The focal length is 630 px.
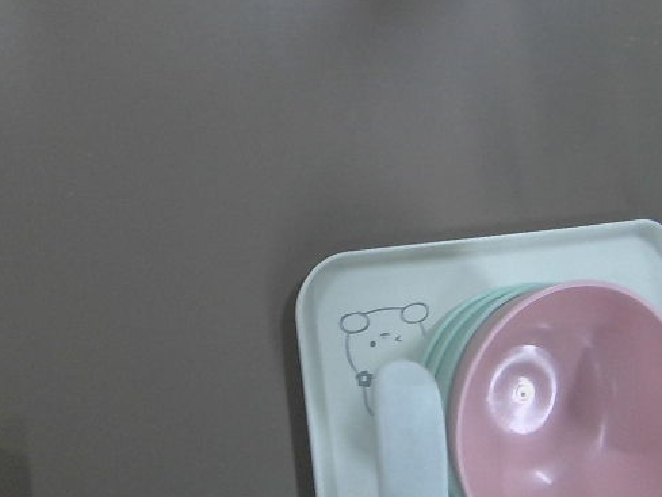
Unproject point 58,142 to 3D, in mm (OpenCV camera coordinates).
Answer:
(-142, -56, 337)

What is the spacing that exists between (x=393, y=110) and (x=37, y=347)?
248 mm

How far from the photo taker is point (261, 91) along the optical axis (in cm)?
38.0

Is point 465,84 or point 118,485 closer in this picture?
point 118,485

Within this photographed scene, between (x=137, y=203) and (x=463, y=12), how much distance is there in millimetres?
263

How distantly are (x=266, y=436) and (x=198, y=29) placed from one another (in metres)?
0.237

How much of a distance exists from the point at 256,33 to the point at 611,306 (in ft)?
0.845

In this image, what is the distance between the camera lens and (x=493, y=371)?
14.06 inches

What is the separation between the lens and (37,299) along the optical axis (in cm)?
32.5

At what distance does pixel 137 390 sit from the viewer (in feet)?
1.099

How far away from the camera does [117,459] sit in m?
0.327

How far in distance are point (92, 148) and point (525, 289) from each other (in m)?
0.239

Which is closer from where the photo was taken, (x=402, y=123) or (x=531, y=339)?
(x=531, y=339)

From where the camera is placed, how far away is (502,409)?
359 mm

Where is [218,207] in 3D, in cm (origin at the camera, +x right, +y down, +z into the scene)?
(-6.4, -2.3, 36.2)

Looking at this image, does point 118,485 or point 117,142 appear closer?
point 118,485

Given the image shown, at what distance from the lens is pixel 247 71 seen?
37.8 centimetres

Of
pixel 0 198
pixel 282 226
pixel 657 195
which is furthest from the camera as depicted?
pixel 657 195

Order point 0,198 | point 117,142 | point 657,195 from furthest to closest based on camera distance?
point 657,195
point 117,142
point 0,198

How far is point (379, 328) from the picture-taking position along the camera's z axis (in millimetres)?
384

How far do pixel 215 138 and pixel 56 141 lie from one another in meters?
0.083

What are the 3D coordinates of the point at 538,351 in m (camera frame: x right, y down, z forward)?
(0.119, 0.059, 0.358)

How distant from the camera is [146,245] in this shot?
0.346 m
